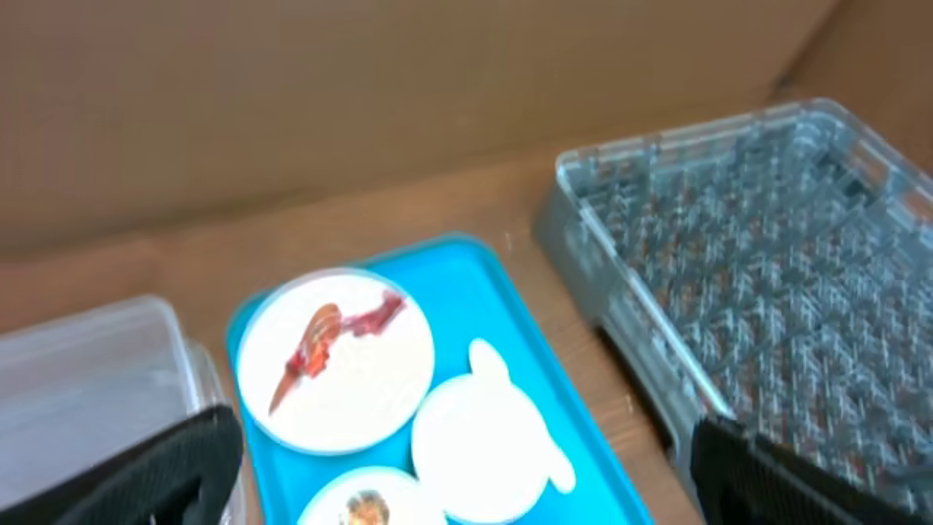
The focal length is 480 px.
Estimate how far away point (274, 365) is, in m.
0.448
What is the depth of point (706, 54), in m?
0.704
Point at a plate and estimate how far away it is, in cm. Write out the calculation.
Location: (343, 381)
Opposite edges: (284, 442), (387, 281)
Apparent size = √((387 − 284)² + (442 − 281)²) = 191 px
Actual size ≈ 18.4 cm
Distance from the camera = focal length × actual size ÷ apparent size = 480 × 18.4 ÷ 191 = 46.2 cm
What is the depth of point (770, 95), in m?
0.864
